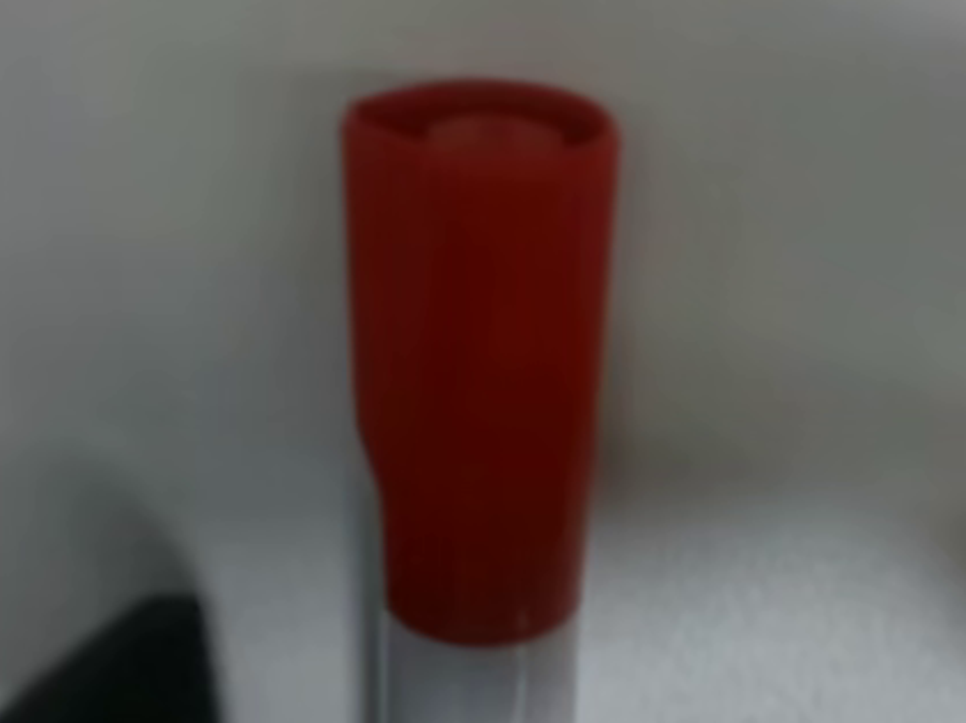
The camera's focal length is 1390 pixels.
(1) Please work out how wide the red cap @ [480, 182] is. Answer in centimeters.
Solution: 1.6 cm
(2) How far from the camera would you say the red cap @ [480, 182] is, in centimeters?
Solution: 8.1 cm
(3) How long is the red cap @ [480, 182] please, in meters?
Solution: 0.039 m
